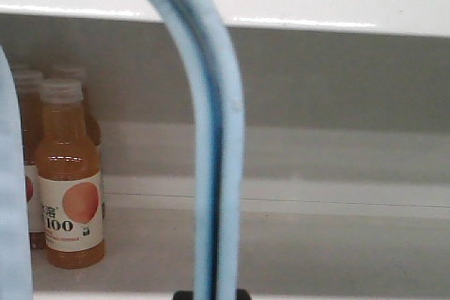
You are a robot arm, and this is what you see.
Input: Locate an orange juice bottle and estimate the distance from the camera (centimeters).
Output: <69, 180>, 49 cm
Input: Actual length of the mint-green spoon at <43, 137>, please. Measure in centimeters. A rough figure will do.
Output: no mint-green spoon in this image
